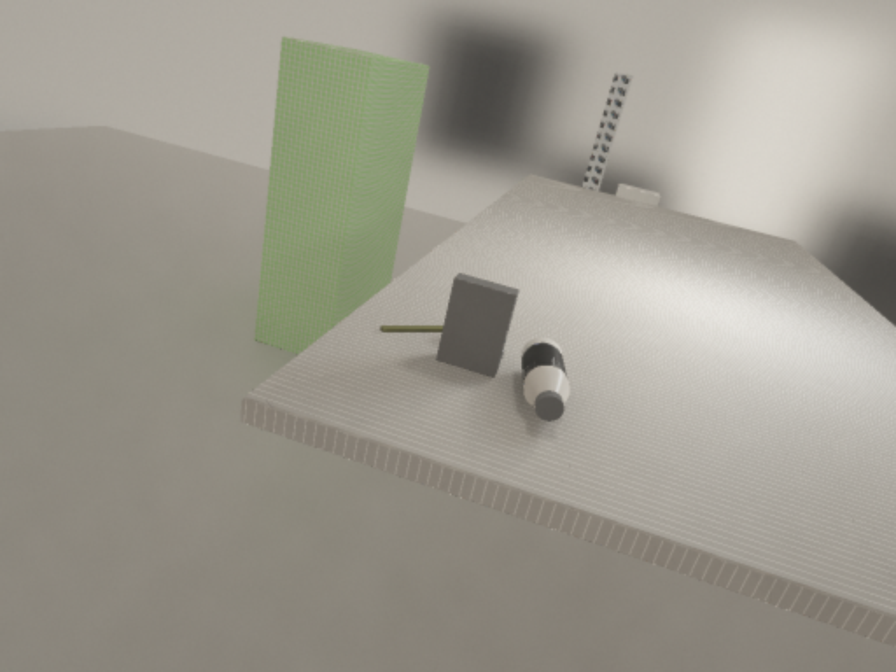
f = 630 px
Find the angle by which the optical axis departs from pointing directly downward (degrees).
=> 67
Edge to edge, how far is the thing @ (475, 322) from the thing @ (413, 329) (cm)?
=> 6
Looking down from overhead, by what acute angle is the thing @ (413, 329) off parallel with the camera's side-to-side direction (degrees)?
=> 27
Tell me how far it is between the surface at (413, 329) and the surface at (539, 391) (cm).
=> 22
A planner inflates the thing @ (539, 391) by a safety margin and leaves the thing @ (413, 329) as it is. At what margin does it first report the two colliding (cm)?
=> 11
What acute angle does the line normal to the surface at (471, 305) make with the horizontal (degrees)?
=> 0
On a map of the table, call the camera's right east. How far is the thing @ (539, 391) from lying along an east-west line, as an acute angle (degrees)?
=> 86
